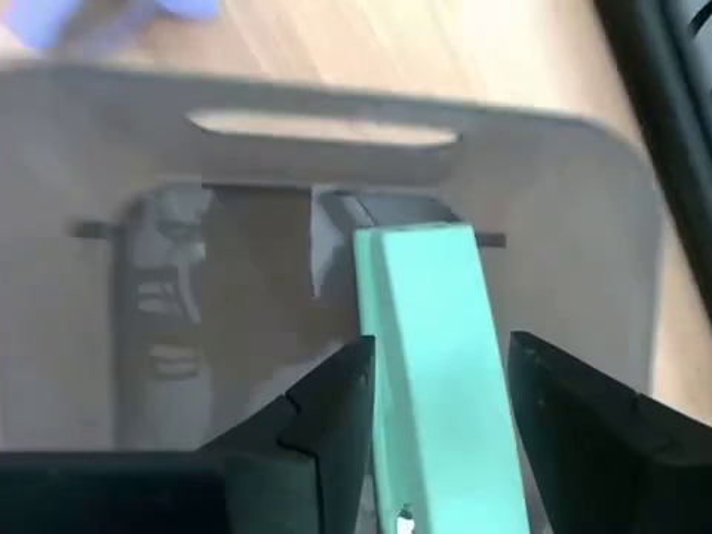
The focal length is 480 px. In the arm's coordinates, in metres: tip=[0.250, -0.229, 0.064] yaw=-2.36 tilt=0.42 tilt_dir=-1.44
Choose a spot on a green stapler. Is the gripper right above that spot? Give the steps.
Green stapler: pixel (427, 356)
Going straight down, the gripper lands at: (440, 350)
Gap right in the picture: about -0.005 m
Gap up in the picture: about -0.001 m
Picture right, in the arm's axes = (cos(yaw), sin(yaw)) = (cos(-2.36), sin(-2.36)) = (-0.710, -0.704)
Picture up, in the arm's axes = (-sin(yaw), cos(yaw)) = (0.704, -0.710)
Move = gap right * picture right + gap up * picture up = -0.005 * (-0.710, -0.704) + (-0.001) * (0.704, -0.710) = (0.003, 0.004) m
Target = tip + move = (0.250, -0.229) + (0.003, 0.004) = (0.253, -0.225) m
Length of the move = sqrt(0.003^2 + 0.004^2) = 0.005 m
Lined up (within 0.02 m)? 0.005 < 0.02, so yes
